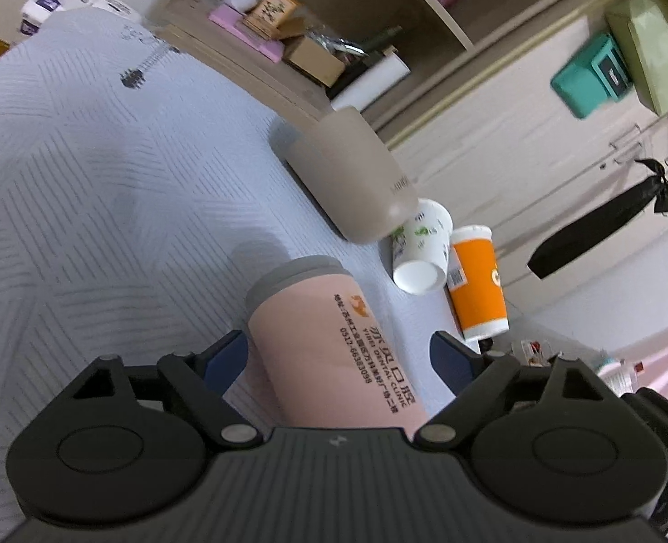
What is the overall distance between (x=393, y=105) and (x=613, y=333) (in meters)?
1.238

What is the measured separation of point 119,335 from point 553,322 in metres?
1.537

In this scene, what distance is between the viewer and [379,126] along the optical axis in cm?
63.8

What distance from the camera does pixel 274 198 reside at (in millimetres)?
255

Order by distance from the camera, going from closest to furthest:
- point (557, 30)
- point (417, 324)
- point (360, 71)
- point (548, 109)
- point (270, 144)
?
point (270, 144) < point (417, 324) < point (557, 30) < point (548, 109) < point (360, 71)

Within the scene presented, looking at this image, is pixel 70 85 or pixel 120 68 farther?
pixel 120 68

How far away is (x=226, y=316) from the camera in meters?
0.179

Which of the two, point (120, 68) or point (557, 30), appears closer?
point (120, 68)

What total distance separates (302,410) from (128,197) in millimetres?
143

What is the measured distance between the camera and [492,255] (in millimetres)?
406

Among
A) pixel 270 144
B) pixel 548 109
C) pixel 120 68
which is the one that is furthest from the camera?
pixel 548 109

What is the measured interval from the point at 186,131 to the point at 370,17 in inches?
27.38

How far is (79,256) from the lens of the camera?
0.127m

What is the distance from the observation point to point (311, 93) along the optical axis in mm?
623

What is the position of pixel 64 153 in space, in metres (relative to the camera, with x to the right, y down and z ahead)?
(-0.150, -0.063, 0.135)

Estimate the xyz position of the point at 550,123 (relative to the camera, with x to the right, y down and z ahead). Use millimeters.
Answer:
(442, -297, 541)

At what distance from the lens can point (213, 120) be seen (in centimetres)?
23.9

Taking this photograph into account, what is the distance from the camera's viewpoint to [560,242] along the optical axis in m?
0.725

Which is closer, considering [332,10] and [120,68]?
[120,68]

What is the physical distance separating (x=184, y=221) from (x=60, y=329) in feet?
0.323

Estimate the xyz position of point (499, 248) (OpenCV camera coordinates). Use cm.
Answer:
(47.3, -6.2, 88.7)

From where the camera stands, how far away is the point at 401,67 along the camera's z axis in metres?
0.579

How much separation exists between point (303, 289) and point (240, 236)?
0.296ft
